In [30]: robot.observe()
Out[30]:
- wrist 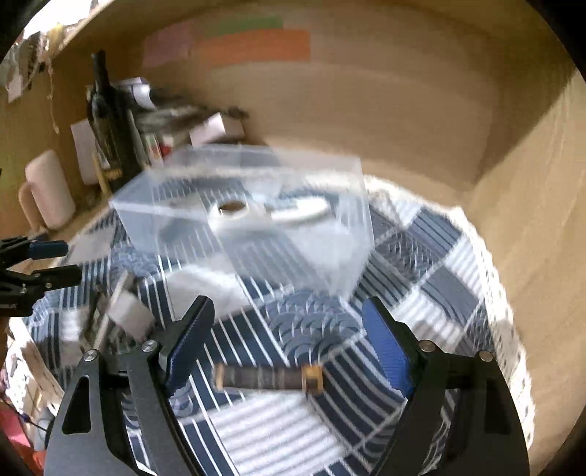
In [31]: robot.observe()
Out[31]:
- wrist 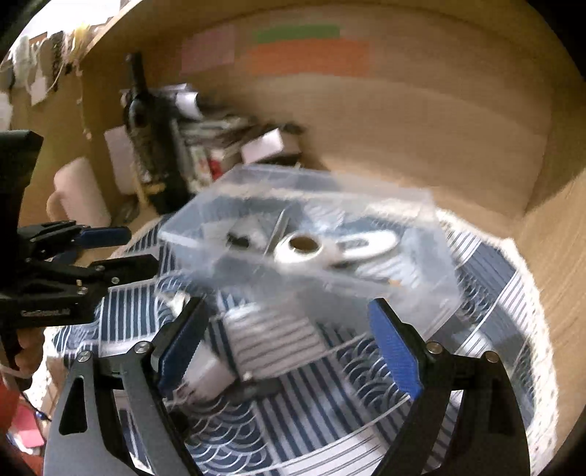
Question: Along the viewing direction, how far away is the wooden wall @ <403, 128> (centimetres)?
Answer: 27.6 cm

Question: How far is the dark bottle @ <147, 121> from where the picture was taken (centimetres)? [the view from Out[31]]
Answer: 25.0 cm

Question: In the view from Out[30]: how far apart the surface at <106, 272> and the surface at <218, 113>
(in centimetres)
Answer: 28.8 cm

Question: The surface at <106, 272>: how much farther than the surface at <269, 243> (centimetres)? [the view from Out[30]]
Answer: 3.6 cm

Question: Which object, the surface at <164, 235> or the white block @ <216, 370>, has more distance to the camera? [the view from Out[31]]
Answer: The surface at <164, 235>

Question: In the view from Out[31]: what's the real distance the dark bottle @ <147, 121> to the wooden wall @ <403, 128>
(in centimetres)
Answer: 38.2 cm

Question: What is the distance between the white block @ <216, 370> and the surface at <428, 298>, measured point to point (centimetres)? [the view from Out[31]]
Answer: 15.5 cm

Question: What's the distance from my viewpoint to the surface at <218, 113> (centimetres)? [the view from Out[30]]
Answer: 31.1 cm

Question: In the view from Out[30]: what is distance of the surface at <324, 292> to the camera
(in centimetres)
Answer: 20.2 cm

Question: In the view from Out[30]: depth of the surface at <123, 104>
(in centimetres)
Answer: 25.2 cm

